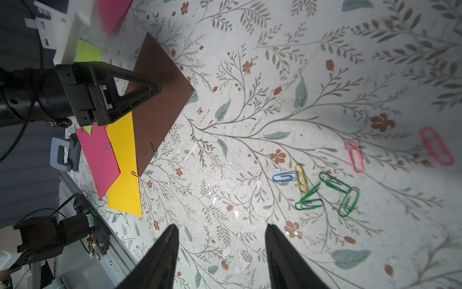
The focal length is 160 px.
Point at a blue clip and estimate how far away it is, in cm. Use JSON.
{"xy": [286, 177], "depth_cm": 17.8}
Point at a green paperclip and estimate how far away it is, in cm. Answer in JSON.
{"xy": [311, 204], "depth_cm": 16.6}
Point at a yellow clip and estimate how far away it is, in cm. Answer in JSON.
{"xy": [302, 186], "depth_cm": 17.0}
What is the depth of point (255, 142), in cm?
19.5
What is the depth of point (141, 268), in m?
0.064
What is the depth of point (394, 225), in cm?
13.4
